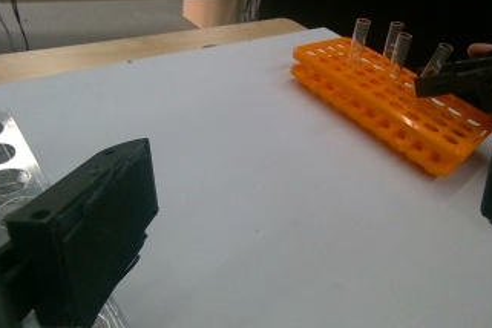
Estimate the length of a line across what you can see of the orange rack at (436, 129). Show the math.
True size ≈ 24.2 cm
Edges: (311, 44), (471, 153)
Size in the image = √((471 − 311)² + (153 − 44)²) = 194 px
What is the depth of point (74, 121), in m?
0.31
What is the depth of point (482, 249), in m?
0.30
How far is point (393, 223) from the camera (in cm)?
30.1
